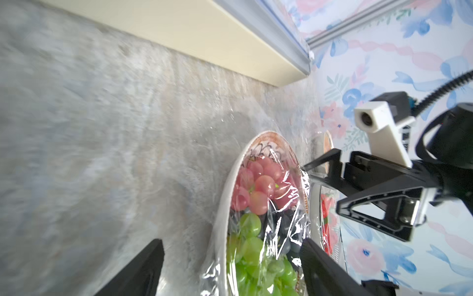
(1) Approach-axis distance from fingertips to the plastic wrap at pixel (261, 226), please. I need it in cm. Number only.
Solution: 3.1
(2) side-to-side offset of the plastic wrap at pixel (261, 226) from fingertips
I need it in cm.
Solution: 2.3 to the right
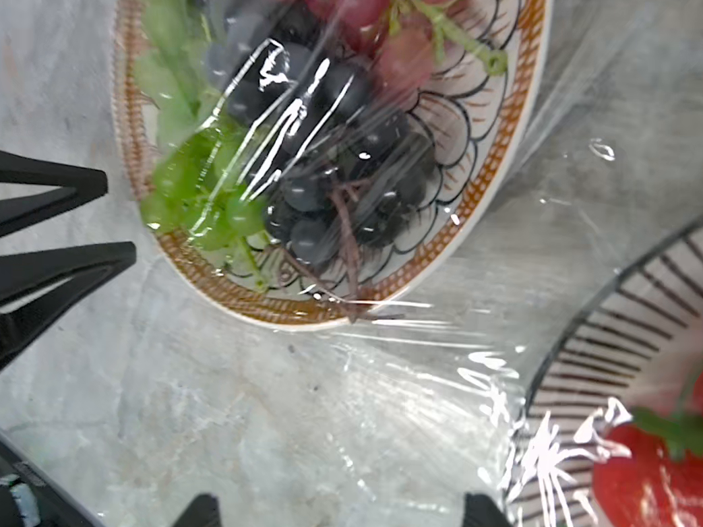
(3) Approach-axis distance from fingertips to the plate at pixel (470, 110), please. I need it in cm. Number only.
Solution: 10.5
(4) side-to-side offset of the plate at pixel (470, 110) from fingertips
I need it in cm.
Solution: 4.1 to the right
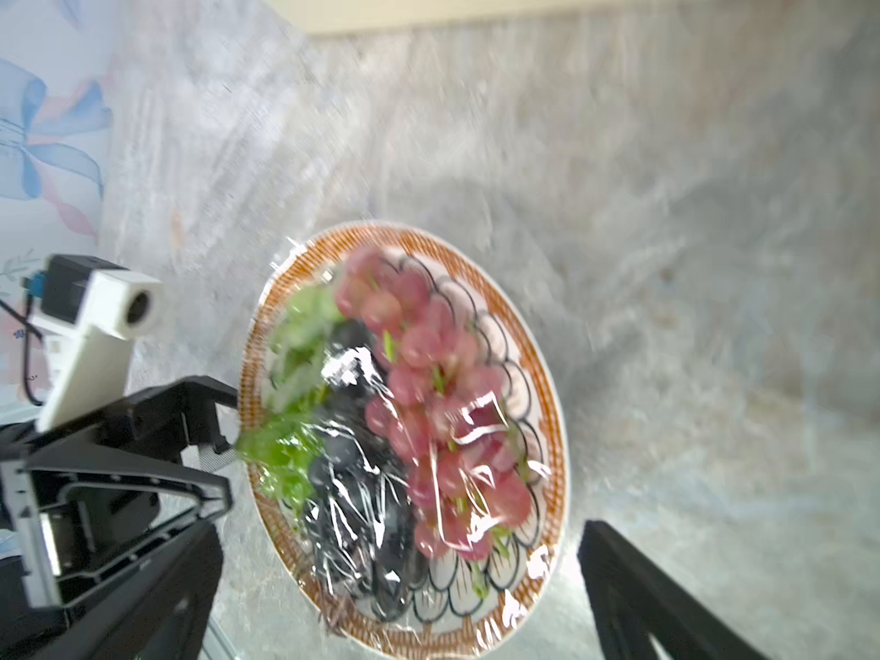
(5) Approach-axis distance from fingertips to the plate at pixel (461, 620), please. I need it in cm. Number only.
Solution: 3.4
(6) side-to-side offset of the plate at pixel (461, 620) from fingertips
I need it in cm.
Solution: 2.4 to the right
